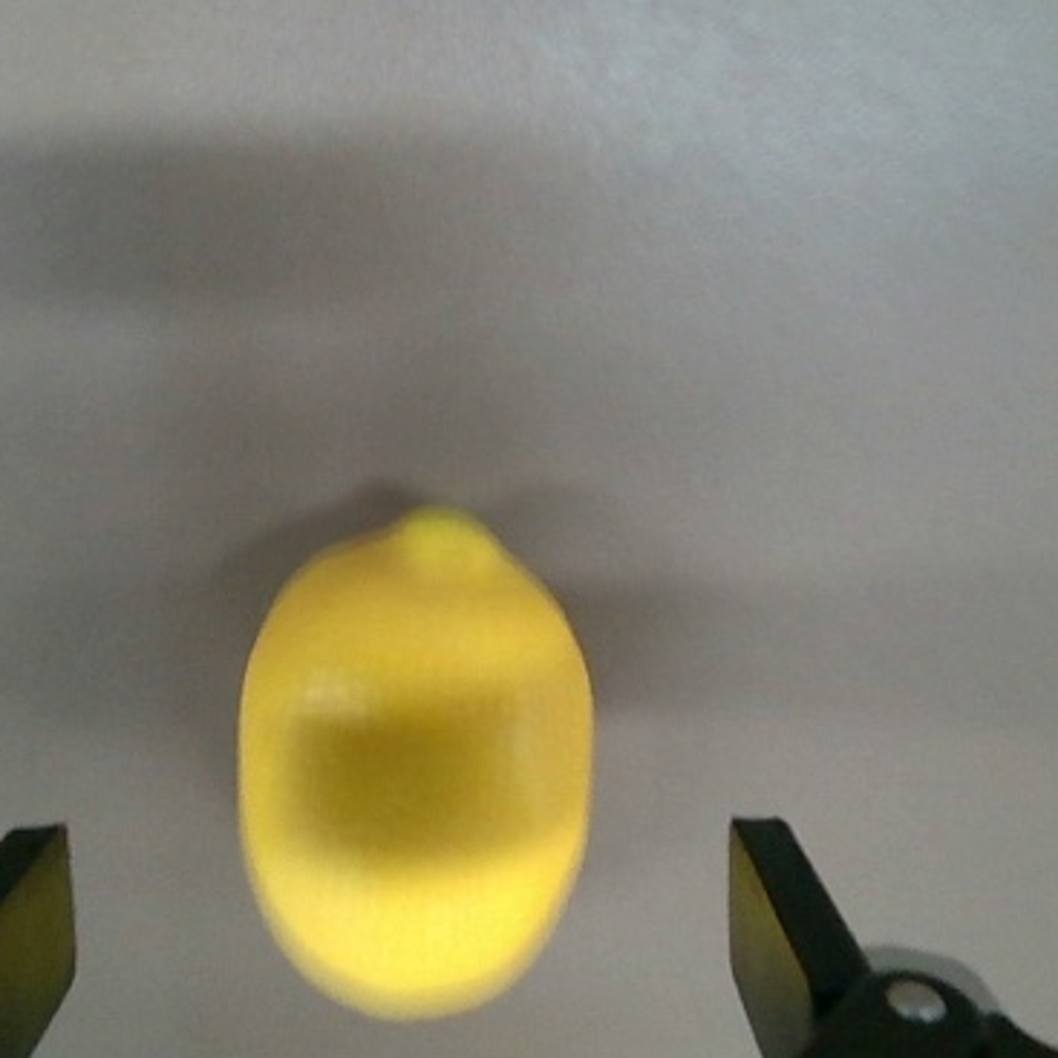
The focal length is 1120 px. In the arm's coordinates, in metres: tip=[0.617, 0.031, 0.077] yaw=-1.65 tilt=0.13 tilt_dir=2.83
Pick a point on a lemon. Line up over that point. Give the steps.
Lemon: pixel (416, 791)
Spot straight below the gripper: (410, 773)
Error right in the picture: about 0.001 m
Error up in the picture: about -0.003 m
Picture right, in the arm's axes = (cos(yaw), sin(yaw)) = (cos(-1.65), sin(-1.65)) = (-0.079, -0.997)
Picture up, in the arm's axes = (-sin(yaw), cos(yaw)) = (0.997, -0.079)
Move = error right * picture right + error up * picture up = 0.001 * (-0.079, -0.997) + (-0.003) * (0.997, -0.079) = (-0.003, -0.001) m
New position = tip + move = (0.617, 0.031) + (-0.003, -0.001) = (0.614, 0.030) m
Distance to move = sqrt((-0.003)^2 + (-0.001)^2) = 0.003 m
Already lined up (within 0.02 m)? 0.003 < 0.02, so yes
